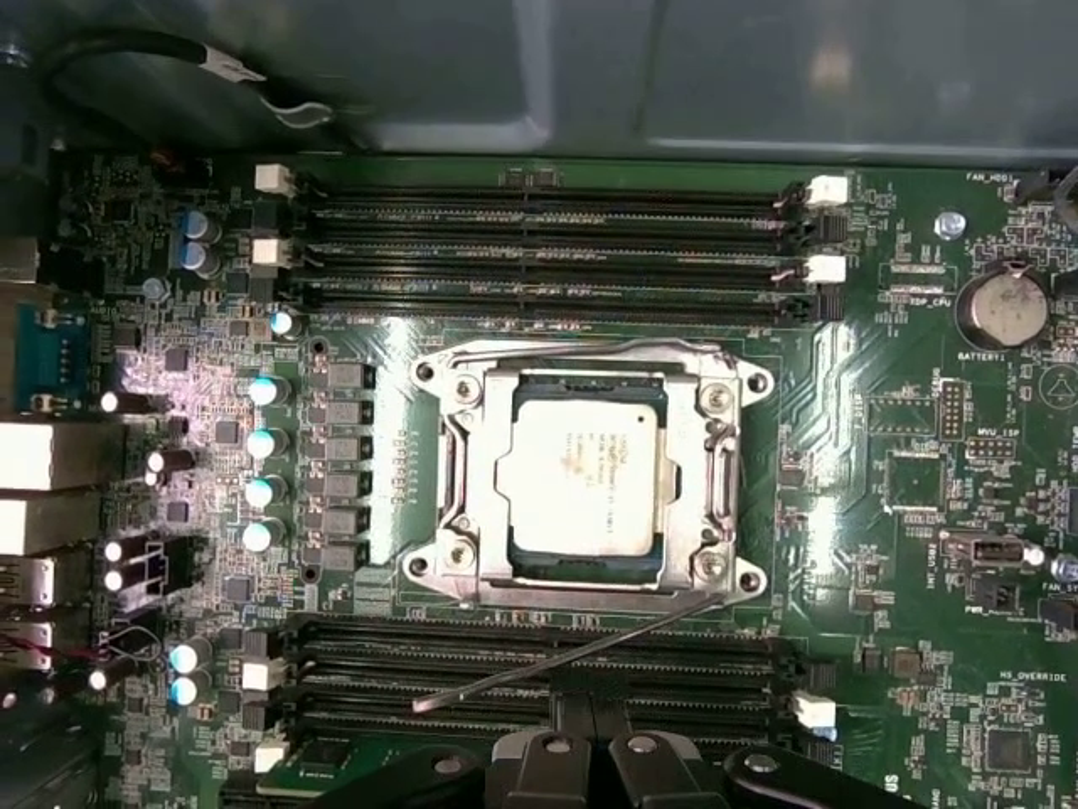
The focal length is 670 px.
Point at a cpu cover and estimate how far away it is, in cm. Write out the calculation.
Location: (464, 481)
Endpoints: (442, 471), (738, 478)
Size in the image = sqrt((738 - 442)^2 + (478 - 471)^2) = 296 px
True size: about 8.2 cm
Depth = focal length * true size / size in the image = 670 * 8.2 / 296 = 18.6 cm
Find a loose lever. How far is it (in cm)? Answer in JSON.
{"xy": [539, 663], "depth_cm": 18.1}
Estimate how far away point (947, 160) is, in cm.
18.3
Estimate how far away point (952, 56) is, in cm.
13.6
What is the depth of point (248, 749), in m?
0.195
